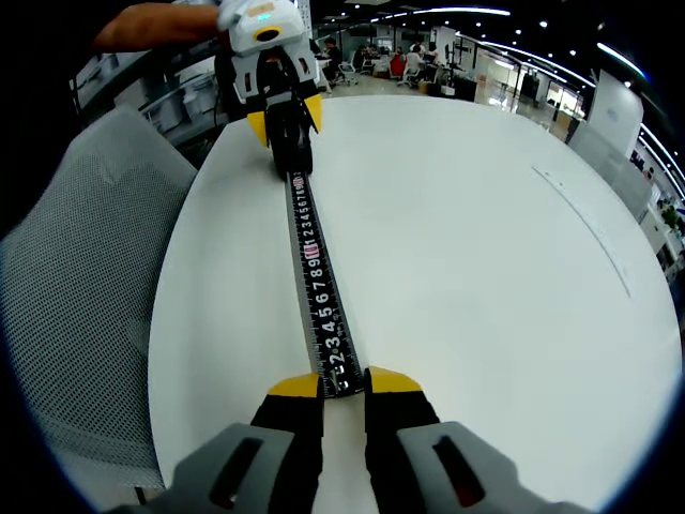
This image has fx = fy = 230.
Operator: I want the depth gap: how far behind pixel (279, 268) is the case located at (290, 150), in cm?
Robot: 4.4
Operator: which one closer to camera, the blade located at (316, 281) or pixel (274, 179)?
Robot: blade located at (316, 281)
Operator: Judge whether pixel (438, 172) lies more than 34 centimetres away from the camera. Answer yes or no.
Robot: no
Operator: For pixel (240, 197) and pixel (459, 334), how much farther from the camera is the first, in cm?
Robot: 10.4
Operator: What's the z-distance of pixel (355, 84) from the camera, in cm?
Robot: 362.4
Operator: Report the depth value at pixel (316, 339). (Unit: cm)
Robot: 12.4
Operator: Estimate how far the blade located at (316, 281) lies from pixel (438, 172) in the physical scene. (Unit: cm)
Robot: 20.6
